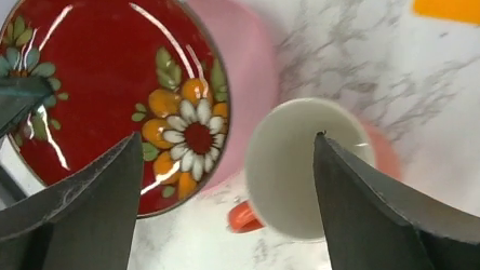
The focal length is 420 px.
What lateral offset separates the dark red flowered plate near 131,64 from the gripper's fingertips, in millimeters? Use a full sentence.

The left-right offset of the dark red flowered plate near 131,64 with respect to the end effector is 61 millimeters left.

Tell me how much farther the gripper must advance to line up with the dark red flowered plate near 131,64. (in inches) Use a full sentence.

The axial distance from the jaws to the dark red flowered plate near 131,64 is 4.0 inches.

